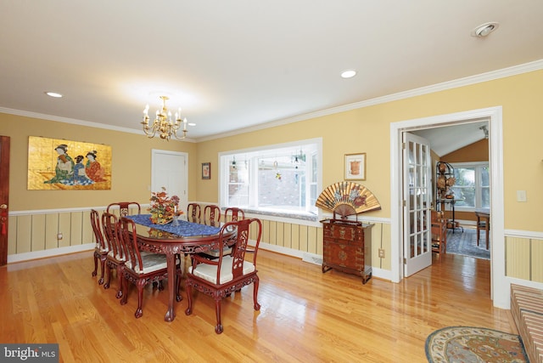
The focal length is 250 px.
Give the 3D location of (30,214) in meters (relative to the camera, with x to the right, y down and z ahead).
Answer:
(-3.91, 0.54, 3.99)

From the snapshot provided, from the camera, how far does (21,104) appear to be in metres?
3.55

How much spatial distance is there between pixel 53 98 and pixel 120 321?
3.05 m

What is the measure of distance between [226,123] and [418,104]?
10.3 ft

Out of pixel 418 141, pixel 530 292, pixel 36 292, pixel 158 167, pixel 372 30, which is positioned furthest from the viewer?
pixel 158 167

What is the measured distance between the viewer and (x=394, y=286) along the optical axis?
3051mm

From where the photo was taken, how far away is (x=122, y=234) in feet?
7.98

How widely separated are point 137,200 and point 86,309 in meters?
3.05

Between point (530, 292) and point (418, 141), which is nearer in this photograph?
point (530, 292)

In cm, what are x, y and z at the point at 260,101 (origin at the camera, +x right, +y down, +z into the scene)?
(-15, -112, 343)

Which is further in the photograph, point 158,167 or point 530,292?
point 158,167

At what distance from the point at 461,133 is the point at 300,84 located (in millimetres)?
4808

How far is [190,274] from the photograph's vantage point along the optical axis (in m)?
2.37

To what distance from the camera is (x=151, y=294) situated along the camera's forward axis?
2.78 m

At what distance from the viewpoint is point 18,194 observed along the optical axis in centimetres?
389

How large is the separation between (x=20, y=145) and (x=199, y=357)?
4.46 metres

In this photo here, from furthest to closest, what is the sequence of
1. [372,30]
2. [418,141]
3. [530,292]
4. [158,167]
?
[158,167] → [418,141] → [530,292] → [372,30]

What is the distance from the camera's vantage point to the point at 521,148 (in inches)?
94.5

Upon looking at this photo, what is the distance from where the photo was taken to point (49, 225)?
4.15 metres

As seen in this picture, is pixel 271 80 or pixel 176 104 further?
pixel 176 104

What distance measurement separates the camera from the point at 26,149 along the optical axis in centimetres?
395

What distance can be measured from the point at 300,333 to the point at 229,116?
3336mm

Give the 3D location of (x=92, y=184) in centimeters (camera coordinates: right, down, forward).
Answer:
(-334, 6, 458)
